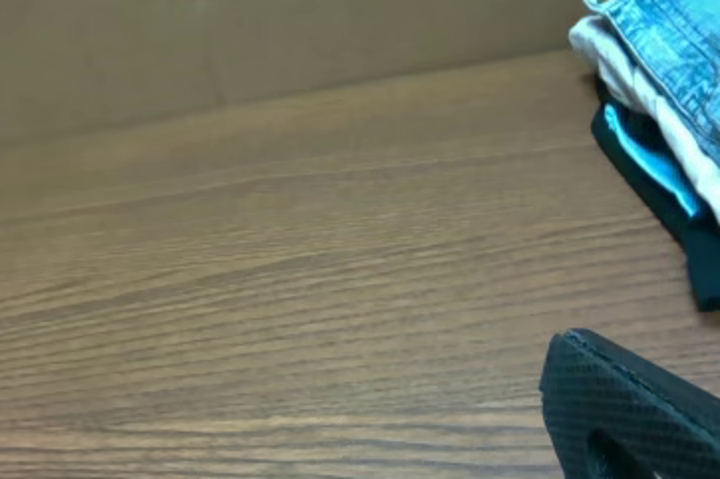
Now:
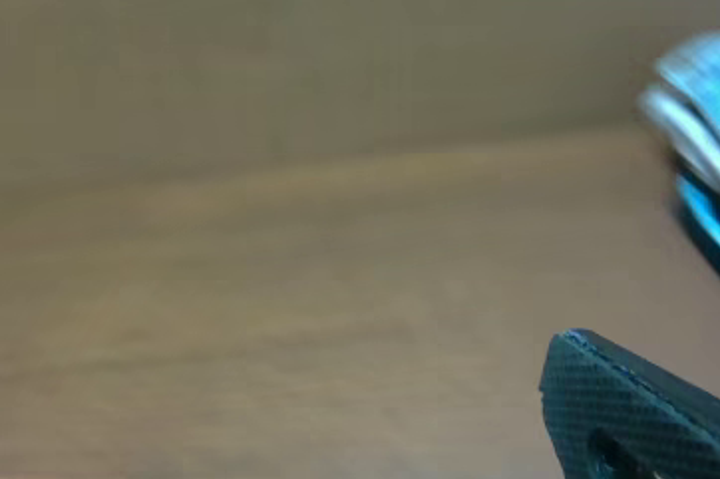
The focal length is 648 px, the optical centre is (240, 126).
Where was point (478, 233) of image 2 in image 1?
[411, 164]
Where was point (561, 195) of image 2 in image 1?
[490, 123]
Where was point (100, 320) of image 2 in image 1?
[38, 276]
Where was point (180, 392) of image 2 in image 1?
[120, 339]
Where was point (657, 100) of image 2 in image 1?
[578, 25]
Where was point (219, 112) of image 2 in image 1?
[152, 60]
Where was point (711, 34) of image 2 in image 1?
out of view
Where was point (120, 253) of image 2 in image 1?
[56, 208]
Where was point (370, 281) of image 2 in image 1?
[307, 217]
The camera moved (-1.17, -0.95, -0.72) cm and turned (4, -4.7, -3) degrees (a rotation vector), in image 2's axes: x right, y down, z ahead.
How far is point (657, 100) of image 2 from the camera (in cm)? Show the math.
Same point in image 1: (578, 25)
Lens distortion: small
With the camera's turn undone = (578, 25) rotated by (-4, 4.7, 3) degrees = (650, 87)
Disparity in y = 87 − 100 = -13 px
Pixels from centre = 87 − 126 = -39 px
Depth = (focal length × move down − pixels from centre × move ahead) ÷ disparity = (648 × (-0.95) − (-39) × (-0.72)) ÷ (-13) = (-615.6 − 28.08) ÷ (-13) = -643.68 ÷ (-13) = 49.5 cm
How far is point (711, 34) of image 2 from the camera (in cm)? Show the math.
Same point in image 1: out of view, so can't triangulate
Depth ≈ 53.5 cm
